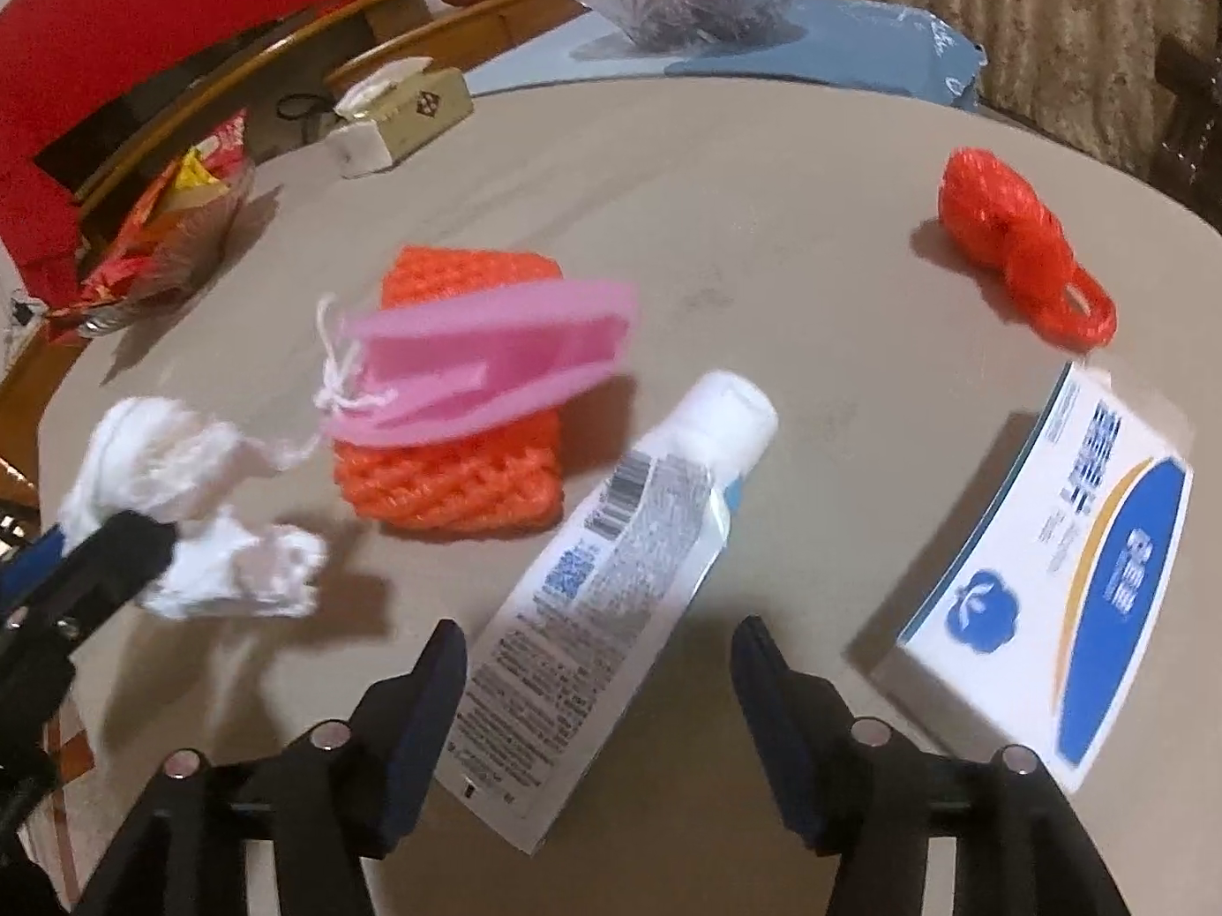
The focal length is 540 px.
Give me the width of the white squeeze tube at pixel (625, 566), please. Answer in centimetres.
Something like 4.2 centimetres.
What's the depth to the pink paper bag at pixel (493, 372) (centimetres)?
13.1 centimetres.
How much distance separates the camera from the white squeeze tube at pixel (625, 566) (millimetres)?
141 millimetres.
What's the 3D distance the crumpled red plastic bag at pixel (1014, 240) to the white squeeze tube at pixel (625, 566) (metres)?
Around 0.184 metres, point to point.
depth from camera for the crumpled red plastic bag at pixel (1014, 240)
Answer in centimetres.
14.0 centimetres.
